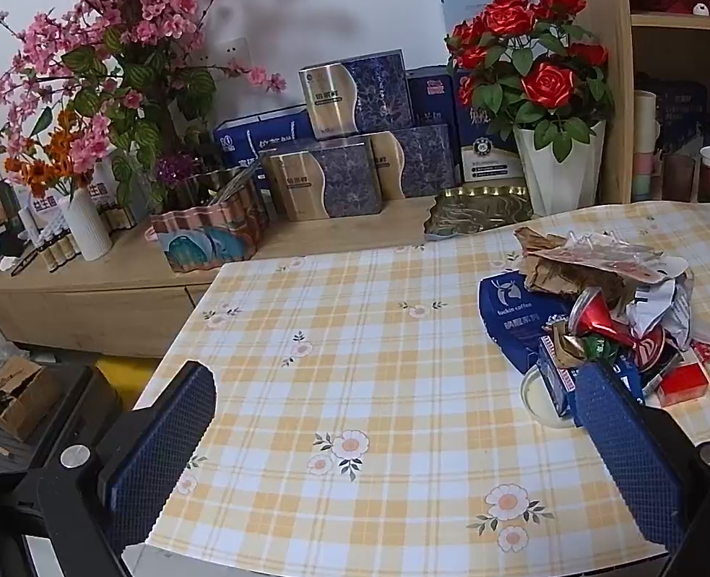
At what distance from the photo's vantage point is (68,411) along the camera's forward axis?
2.923 feet

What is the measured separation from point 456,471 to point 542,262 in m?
0.265

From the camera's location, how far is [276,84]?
883 millimetres

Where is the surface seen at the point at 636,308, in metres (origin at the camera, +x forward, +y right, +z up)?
(0.365, 0.268, -0.027)

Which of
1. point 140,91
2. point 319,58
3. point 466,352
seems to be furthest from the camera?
point 319,58

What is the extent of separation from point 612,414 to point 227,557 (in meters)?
0.400

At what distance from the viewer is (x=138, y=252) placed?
1082mm

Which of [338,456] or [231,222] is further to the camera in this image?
[231,222]

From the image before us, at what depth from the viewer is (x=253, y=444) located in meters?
0.474

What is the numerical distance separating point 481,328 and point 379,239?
0.360 metres

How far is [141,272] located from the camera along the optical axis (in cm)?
99.1

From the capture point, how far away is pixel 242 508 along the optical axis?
40.7cm

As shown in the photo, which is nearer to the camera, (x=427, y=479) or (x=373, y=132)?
(x=427, y=479)

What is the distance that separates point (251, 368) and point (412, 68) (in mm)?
761

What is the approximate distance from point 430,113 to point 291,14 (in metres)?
0.423

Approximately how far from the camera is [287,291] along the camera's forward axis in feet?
2.363

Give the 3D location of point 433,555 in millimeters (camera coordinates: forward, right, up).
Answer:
(331, 62, -234)

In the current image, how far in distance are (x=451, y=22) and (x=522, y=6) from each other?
0.247 metres

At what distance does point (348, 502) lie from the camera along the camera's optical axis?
1.296 feet

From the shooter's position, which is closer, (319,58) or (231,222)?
(231,222)

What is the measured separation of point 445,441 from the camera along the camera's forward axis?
16.87 inches

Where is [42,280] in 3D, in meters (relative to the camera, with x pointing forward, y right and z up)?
(1.097, -0.939, -0.008)

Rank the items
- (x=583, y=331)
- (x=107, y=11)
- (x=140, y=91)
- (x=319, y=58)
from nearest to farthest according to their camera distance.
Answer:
(x=583, y=331), (x=107, y=11), (x=140, y=91), (x=319, y=58)
